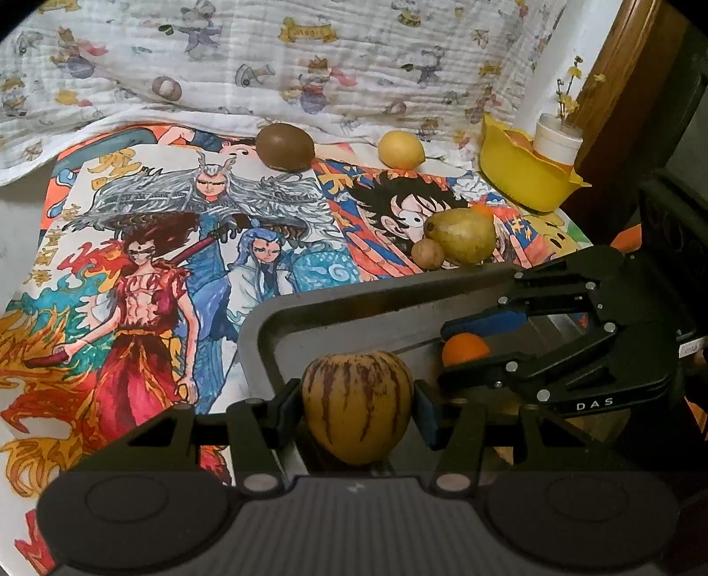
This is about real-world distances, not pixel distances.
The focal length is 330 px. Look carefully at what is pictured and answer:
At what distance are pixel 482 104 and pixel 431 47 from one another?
173mm

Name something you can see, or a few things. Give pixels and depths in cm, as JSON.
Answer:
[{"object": "striped yellow melon-like fruit", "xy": [356, 406], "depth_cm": 12.3}, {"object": "pear", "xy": [460, 234], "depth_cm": 27.5}, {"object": "yellow bowl", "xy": [522, 173], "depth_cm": 43.6}, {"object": "metal tray", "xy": [265, 323], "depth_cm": 18.6}, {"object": "small brown fruit", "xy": [427, 253], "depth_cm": 27.6}, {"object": "patterned cloth", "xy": [265, 58], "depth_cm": 28.1}]

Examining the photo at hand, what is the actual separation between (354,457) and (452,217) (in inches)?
8.85

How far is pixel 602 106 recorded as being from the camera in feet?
1.312

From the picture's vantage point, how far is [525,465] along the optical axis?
62 mm

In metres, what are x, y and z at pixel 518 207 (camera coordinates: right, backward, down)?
(0.274, -0.491, -0.169)

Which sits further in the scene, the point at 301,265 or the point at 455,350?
the point at 301,265

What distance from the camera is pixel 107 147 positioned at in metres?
0.234

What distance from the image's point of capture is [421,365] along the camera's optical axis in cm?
21.5

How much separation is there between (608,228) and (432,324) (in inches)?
28.28

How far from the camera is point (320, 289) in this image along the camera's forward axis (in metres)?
0.215

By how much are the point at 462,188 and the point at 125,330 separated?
0.438 meters

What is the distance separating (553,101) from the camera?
1.522ft

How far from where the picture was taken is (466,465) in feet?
0.214

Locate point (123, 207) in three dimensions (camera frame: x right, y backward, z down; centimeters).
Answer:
(-19.6, -21.3, -8.3)

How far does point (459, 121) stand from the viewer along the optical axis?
18.78 inches

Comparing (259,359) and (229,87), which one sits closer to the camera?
(259,359)

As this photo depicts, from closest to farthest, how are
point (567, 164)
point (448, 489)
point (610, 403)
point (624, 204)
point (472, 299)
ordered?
1. point (448, 489)
2. point (610, 403)
3. point (472, 299)
4. point (567, 164)
5. point (624, 204)
